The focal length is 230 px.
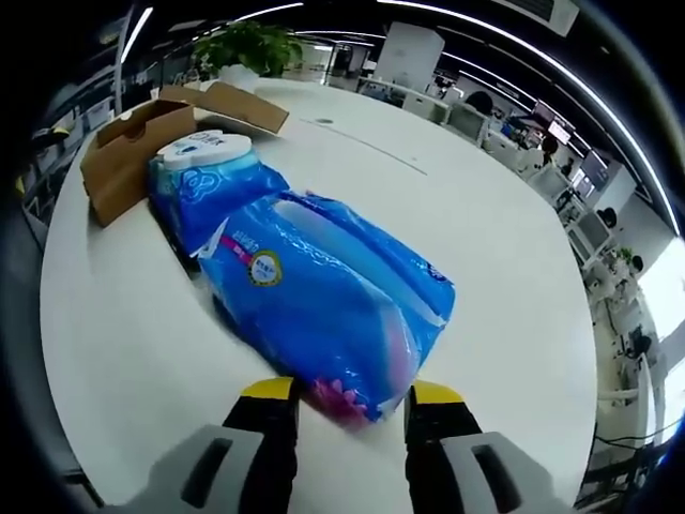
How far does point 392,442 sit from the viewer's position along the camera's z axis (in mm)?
108

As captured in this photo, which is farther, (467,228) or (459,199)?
(459,199)

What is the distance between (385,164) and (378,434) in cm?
34.0

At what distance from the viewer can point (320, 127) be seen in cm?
36.7

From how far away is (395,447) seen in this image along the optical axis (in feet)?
0.350

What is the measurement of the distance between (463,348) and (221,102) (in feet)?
1.186

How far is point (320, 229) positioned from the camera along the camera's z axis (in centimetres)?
11.0

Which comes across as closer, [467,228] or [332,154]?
[467,228]

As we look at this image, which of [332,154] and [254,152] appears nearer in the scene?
[254,152]

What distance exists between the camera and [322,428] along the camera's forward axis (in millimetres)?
107

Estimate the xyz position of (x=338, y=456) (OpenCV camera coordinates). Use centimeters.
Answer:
(-0.8, 10.3, 9.8)

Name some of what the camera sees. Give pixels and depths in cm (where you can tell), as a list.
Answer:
- cardboard box (134, 145)
- potted plant (248, 45)
- white round lid (208, 146): 12.7 cm
- blue soft pack (322, 301): 9.6 cm
- table (472, 225): 27.5 cm

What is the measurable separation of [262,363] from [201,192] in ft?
0.379

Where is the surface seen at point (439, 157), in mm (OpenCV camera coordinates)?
(187, -256, 419)

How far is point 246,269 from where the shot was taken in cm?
10.4

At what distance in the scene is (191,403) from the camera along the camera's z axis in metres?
0.092

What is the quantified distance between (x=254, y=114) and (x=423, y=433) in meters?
0.358

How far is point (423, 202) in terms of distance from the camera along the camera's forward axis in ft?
0.893
